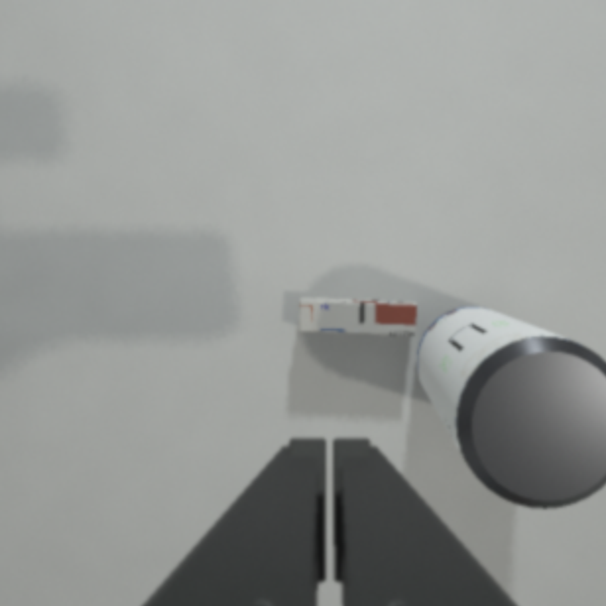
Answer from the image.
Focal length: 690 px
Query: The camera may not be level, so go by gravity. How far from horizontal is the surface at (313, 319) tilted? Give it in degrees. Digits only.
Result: 1
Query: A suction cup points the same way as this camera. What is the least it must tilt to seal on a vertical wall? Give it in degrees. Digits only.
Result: 85
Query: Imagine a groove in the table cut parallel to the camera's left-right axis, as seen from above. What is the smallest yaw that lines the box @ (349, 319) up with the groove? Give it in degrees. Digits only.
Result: 2
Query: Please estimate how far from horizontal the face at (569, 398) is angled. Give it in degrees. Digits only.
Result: 0
